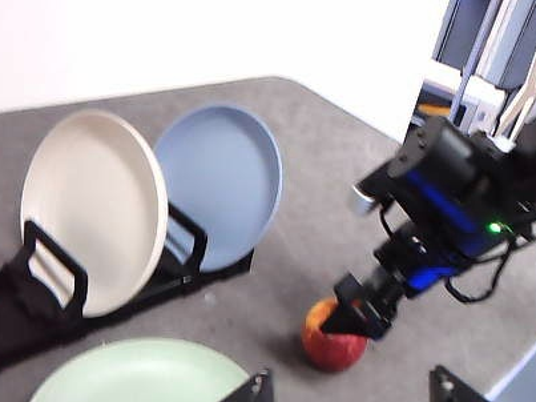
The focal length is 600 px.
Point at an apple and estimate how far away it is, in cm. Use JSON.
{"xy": [333, 352], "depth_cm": 62.9}
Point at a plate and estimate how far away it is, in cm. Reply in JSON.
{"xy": [120, 398], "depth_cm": 55.5}
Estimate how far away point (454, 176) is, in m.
0.473
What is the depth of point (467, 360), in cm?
73.3
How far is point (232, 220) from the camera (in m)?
0.700
